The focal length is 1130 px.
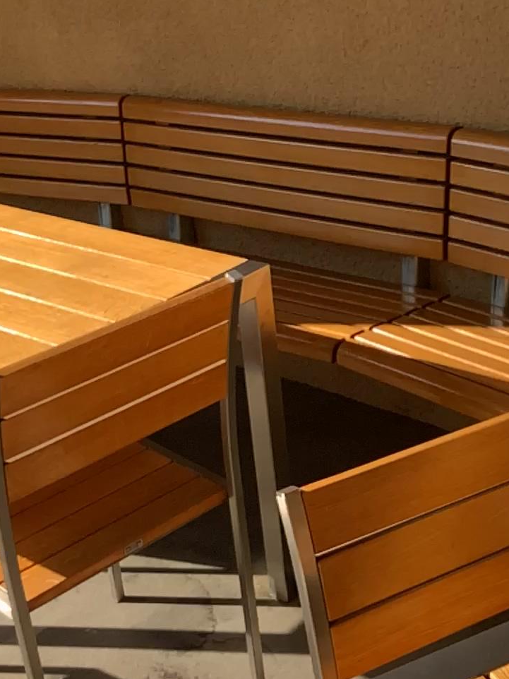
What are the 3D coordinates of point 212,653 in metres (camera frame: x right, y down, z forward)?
(-0.08, 0.62, 2.22)

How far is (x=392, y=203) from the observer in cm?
270

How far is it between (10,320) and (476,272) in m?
1.12

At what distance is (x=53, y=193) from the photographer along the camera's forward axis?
11.2ft

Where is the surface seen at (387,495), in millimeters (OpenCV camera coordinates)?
(139, 162, 1172)

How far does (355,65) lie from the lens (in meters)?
2.74

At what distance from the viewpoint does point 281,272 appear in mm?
2905

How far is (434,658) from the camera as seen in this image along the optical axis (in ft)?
3.91

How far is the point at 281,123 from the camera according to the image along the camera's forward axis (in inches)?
113

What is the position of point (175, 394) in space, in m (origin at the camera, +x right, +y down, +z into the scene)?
(-0.12, 0.08, 1.76)

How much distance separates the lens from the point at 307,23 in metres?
2.80

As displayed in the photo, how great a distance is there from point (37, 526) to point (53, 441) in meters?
0.33

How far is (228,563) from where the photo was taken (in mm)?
2555

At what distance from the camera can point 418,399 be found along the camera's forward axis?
245 centimetres
